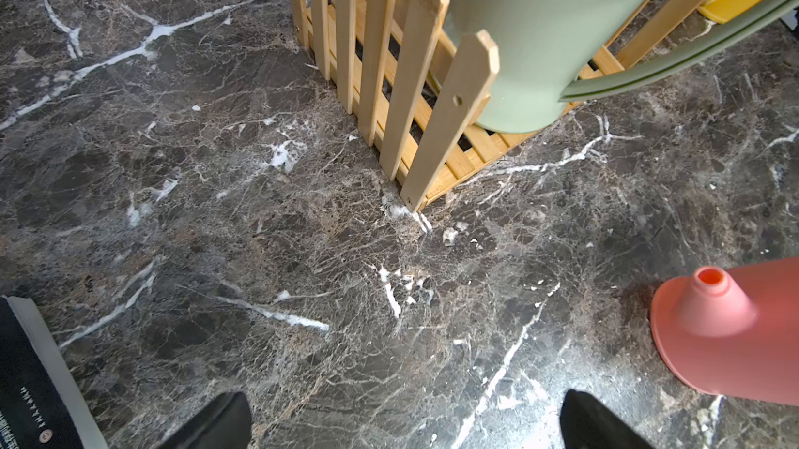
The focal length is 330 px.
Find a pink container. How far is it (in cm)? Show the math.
Pixel: (765, 332)
Edge pixels: (763, 263), (763, 400)
Size in the image = 400 - 263 = 137 px
Actual size ≈ 9.0 cm
Depth = focal length × actual size / size in the image = 330 × 9.0 / 137 = 21.7 cm
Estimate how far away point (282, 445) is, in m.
0.221
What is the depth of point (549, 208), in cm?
31.3
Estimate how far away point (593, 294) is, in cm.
29.3
